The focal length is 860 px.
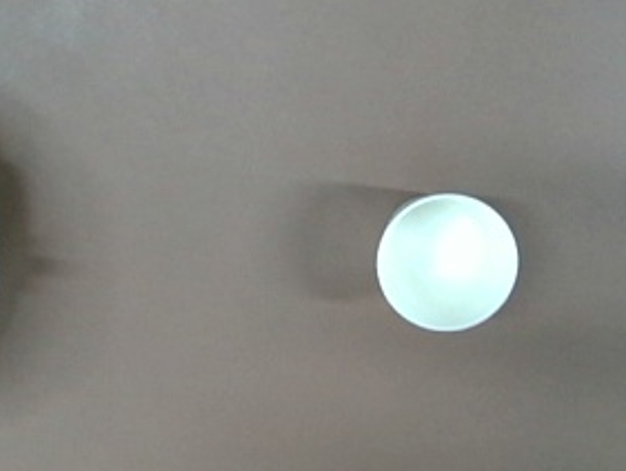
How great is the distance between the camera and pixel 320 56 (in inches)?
21.44

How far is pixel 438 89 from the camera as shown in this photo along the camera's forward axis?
0.55m

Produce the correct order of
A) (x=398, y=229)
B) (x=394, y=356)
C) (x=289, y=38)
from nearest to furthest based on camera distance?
1. (x=398, y=229)
2. (x=289, y=38)
3. (x=394, y=356)

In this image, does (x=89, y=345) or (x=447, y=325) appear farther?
(x=89, y=345)

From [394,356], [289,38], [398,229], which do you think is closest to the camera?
[398,229]

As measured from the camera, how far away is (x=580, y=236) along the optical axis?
566 millimetres

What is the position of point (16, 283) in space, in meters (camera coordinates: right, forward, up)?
(-0.200, 0.567, -0.032)

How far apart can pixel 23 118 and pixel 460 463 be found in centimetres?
37.1

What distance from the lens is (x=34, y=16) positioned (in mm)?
538

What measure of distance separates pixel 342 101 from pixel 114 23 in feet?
0.50

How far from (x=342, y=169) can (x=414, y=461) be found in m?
0.20

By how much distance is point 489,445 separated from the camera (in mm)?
589

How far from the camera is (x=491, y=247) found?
1.576ft

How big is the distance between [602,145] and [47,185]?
0.36 meters

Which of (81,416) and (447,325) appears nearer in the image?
(447,325)

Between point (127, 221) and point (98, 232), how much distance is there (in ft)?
0.07

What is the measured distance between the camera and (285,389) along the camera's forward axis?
1.907 ft

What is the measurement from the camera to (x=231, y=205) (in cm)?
56.0

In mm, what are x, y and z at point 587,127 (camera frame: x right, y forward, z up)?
(171, 554, 68)

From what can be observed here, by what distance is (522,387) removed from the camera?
58.2cm

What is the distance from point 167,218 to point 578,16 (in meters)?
0.29

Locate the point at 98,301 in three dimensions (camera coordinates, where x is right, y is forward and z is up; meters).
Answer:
(-0.144, 0.570, -0.044)

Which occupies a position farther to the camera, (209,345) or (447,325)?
(209,345)
